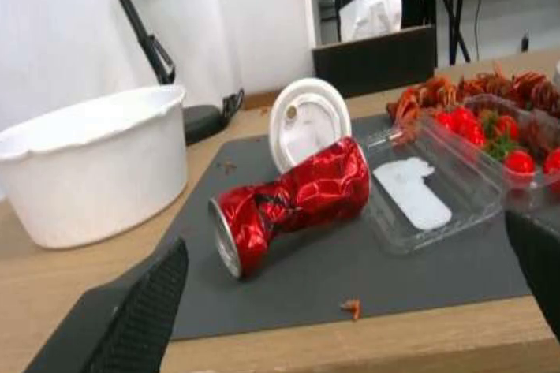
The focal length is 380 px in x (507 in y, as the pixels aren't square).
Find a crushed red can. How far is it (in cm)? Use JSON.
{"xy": [324, 190], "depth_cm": 32.1}
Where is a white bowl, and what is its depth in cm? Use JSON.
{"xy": [84, 170], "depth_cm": 37.7}
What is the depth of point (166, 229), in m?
0.409
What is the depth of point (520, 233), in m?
0.108
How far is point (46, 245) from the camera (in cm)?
41.5
